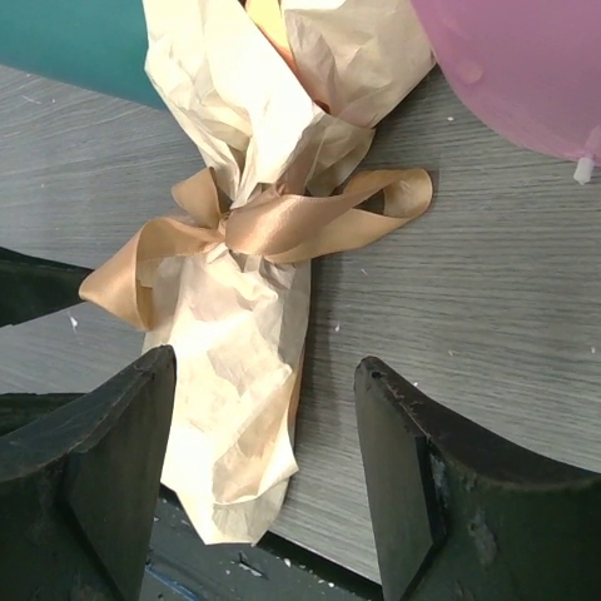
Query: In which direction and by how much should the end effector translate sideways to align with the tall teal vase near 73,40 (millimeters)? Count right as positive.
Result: -91
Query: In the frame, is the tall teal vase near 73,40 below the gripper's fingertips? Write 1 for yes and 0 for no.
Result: 0
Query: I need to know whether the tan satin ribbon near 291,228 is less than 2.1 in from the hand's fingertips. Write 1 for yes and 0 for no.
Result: 0
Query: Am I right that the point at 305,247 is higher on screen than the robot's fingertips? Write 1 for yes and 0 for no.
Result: 1
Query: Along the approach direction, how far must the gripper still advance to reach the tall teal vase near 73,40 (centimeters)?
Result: 17.1
